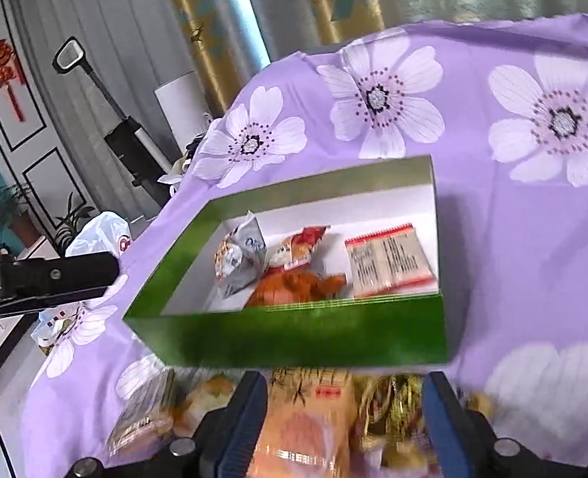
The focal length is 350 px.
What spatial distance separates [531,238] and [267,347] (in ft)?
0.832

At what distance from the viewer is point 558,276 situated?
223 mm

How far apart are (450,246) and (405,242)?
0.044 m

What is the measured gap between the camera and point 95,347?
0.392m

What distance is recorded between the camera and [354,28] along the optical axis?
88.4cm

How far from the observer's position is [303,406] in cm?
19.5

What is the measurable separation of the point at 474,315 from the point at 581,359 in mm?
90

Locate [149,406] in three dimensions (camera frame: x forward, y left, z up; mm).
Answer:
(211, 106, -112)

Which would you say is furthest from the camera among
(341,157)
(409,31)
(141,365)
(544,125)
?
(341,157)

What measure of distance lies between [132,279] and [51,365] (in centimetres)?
18.7

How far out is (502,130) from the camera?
0.425m

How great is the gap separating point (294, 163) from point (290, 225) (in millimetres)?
234

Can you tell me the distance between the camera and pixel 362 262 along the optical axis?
1.041 ft

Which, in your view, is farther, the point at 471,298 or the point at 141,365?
the point at 141,365

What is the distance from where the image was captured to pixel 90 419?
0.938 feet

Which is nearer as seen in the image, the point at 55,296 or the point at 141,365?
the point at 55,296

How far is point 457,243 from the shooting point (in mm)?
306

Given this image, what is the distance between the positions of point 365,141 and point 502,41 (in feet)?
0.957

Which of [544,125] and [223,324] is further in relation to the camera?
[544,125]

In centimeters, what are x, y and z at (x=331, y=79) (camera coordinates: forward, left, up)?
(55.0, -5.3, 27.3)

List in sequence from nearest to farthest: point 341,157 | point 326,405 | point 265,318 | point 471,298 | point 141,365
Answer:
point 326,405
point 265,318
point 471,298
point 141,365
point 341,157

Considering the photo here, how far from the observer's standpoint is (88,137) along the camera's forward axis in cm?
188.6

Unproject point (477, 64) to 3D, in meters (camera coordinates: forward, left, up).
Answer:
(0.426, -0.257, 0.274)
